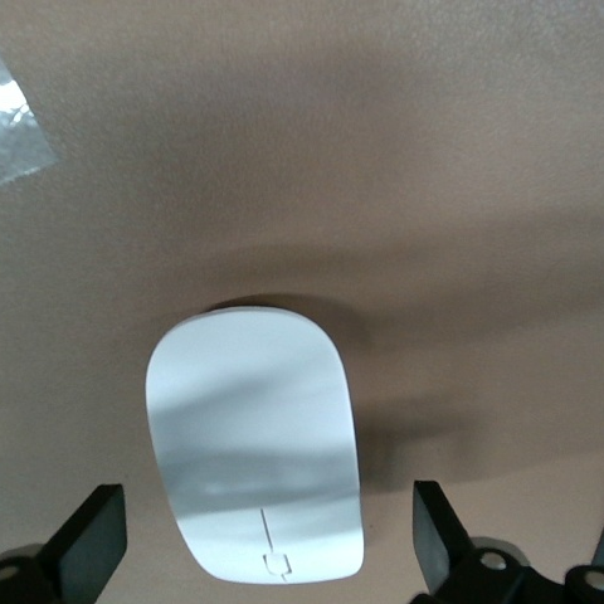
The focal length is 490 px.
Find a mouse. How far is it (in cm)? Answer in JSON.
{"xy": [252, 415], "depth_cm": 13.5}
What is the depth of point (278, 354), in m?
0.132
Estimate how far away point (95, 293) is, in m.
0.140
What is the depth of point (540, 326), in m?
0.140
